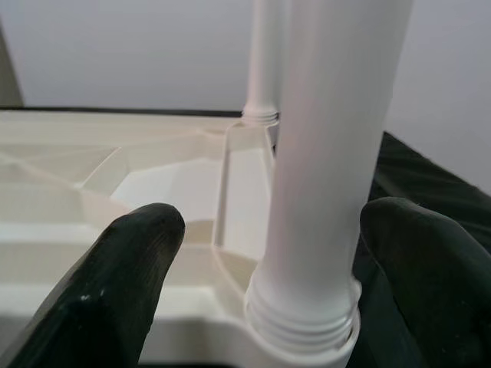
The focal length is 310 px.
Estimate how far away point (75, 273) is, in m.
0.061
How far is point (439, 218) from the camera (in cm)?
7.5
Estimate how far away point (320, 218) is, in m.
0.100
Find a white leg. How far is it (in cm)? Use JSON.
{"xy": [345, 41], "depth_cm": 8.3}
